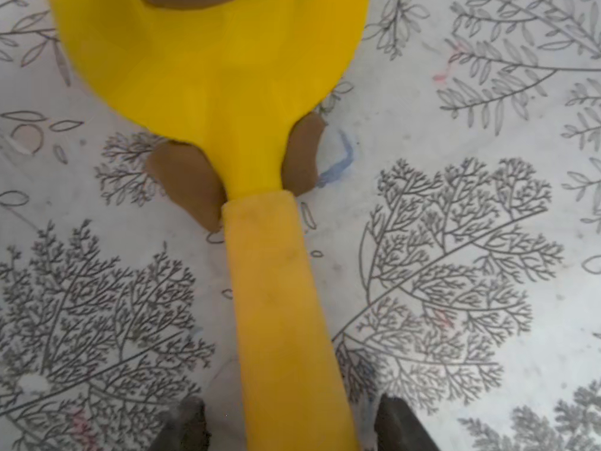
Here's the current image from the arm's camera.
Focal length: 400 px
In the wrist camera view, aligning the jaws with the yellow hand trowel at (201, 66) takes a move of 1.9cm left and 7.0cm up.
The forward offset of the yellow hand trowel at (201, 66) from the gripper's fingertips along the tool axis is 3.1cm.
